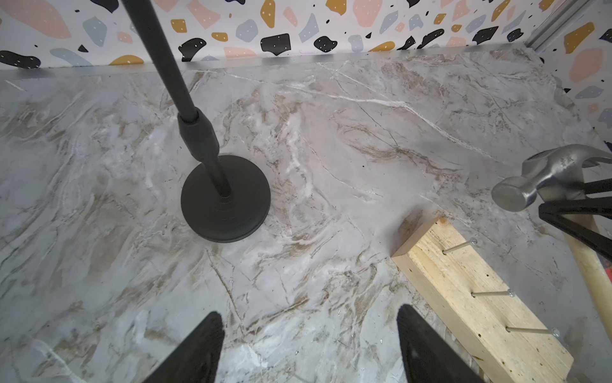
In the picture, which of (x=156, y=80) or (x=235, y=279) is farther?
(x=156, y=80)

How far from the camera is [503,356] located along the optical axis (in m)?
0.235

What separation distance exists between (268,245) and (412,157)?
0.882 feet

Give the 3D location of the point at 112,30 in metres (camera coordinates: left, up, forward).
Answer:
(0.280, 0.233, 0.319)

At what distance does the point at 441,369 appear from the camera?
6.4 centimetres

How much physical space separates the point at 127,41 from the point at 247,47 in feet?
0.600

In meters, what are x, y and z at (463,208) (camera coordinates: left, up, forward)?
(-0.253, -0.013, 0.338)

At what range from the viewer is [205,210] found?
0.263m

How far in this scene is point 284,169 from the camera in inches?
12.52

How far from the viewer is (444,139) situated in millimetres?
381

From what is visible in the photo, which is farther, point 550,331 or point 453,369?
point 550,331

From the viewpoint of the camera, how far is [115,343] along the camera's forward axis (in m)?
0.224

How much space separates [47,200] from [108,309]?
0.150 meters

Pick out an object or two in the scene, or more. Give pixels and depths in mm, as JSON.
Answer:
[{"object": "black round-based stand", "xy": [227, 201], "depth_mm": 270}, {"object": "marbled grey table", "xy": [330, 133], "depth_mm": 352}, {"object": "thin grey metal nail", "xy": [457, 247], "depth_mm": 264}, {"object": "pale rectangular wood block", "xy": [480, 315], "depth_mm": 246}]

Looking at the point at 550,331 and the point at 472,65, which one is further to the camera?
the point at 472,65

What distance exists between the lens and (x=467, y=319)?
0.242 metres

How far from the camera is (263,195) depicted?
0.945ft

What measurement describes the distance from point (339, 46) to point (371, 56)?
0.223 ft
